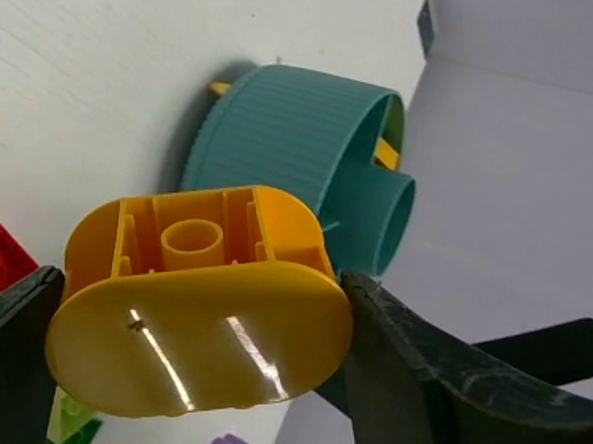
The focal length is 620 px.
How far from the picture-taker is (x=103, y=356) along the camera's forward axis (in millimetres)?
120

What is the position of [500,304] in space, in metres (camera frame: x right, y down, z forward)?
(0.246, 0.100, 0.787)

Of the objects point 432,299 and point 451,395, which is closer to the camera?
point 451,395

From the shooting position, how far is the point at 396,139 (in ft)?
1.362

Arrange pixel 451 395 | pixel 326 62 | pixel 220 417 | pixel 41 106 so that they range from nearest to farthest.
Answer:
pixel 451 395 → pixel 41 106 → pixel 326 62 → pixel 220 417

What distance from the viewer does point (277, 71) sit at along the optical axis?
360 mm

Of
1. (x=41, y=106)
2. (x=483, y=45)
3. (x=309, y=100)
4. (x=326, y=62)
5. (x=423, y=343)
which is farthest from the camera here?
(x=483, y=45)

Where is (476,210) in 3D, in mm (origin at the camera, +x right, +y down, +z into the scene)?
(226, -14, 815)

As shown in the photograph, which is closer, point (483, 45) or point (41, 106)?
point (41, 106)

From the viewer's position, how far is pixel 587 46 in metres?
0.706

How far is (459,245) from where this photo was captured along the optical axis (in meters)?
0.813

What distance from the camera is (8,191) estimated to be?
0.244 meters

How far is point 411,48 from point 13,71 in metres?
0.569

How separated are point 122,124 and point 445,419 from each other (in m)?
0.253

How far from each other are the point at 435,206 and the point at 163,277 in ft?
2.442

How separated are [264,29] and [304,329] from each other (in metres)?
0.306

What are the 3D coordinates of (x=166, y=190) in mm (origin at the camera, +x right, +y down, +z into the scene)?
(-75, -18, 353)

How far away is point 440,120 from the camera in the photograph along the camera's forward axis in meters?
0.849

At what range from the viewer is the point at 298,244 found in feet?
0.458

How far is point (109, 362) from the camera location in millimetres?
122

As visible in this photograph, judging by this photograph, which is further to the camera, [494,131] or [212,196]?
[494,131]

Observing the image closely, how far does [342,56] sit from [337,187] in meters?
0.217

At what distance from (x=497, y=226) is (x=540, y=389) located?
0.754 metres
